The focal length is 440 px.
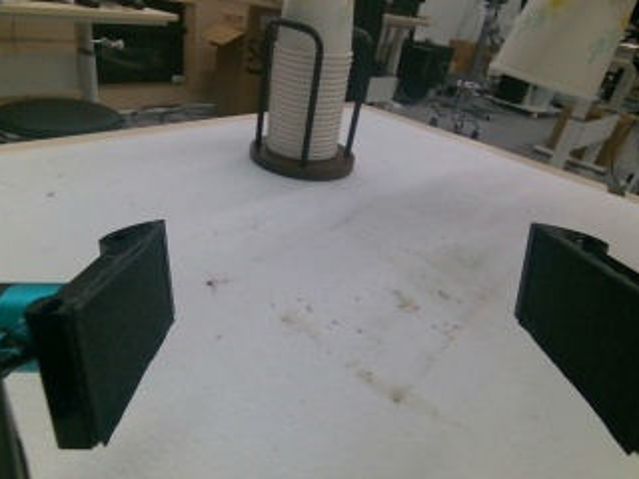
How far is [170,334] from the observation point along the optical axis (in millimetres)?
210

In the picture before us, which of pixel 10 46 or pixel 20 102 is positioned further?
pixel 10 46

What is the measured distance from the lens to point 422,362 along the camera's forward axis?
22.4 centimetres

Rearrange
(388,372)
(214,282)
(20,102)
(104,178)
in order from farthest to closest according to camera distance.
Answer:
(20,102) > (104,178) > (214,282) > (388,372)

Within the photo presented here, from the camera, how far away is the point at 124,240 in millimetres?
86

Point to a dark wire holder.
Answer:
(302, 158)

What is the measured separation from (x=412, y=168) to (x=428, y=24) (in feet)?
11.140

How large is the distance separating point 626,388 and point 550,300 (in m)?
0.025

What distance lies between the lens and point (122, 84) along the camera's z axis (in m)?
2.526

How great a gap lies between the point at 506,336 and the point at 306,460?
14.7 centimetres

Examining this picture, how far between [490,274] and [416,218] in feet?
0.275

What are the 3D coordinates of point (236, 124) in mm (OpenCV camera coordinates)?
(-101, -139, 523)

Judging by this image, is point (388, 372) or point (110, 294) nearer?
point (110, 294)

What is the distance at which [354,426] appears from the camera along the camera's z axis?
18.2cm

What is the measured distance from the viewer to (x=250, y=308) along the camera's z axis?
23.6cm

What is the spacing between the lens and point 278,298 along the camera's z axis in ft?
0.816

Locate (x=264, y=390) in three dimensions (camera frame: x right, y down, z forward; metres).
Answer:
(-0.024, 0.066, 0.190)

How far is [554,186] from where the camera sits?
0.527 m
